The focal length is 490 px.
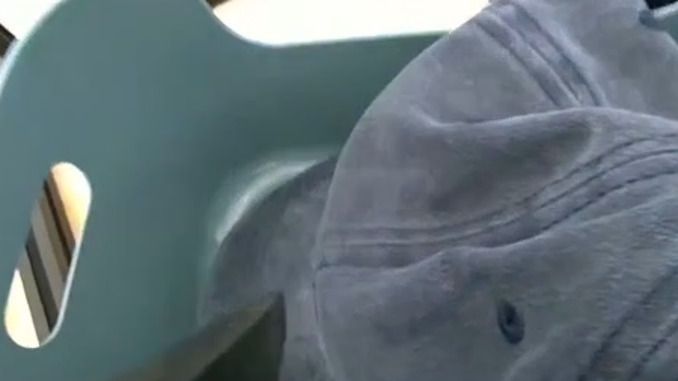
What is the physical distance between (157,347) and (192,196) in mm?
65

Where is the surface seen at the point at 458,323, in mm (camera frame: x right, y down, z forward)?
(22, 25, 88)

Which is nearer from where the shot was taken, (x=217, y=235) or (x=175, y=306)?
(x=175, y=306)

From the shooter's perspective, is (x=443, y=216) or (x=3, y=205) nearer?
(x=443, y=216)

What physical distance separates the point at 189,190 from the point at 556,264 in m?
0.17

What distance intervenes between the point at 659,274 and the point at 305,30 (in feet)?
0.87

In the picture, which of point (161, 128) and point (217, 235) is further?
point (217, 235)

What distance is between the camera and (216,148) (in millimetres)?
222

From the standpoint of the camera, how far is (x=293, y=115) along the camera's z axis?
0.22 meters

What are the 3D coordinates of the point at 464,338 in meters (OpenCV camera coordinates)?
(0.023, 0.027, 0.087)

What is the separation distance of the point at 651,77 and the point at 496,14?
3.6 centimetres

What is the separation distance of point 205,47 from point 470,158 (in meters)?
0.13

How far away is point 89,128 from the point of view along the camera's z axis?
17.3 cm

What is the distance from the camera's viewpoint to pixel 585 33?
4.12 inches

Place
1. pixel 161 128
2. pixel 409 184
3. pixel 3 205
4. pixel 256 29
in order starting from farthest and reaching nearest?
pixel 256 29
pixel 161 128
pixel 3 205
pixel 409 184

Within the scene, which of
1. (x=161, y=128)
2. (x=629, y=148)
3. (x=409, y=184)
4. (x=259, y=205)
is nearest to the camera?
(x=629, y=148)

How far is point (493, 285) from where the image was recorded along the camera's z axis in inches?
3.33

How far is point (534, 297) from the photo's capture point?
3.15 inches

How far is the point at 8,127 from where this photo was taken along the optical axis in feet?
0.50

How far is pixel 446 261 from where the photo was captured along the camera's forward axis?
9.1cm

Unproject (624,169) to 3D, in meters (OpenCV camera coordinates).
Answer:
(0.048, -0.004, 0.079)

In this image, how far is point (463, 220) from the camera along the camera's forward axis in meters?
0.09

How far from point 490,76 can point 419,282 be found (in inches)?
1.84
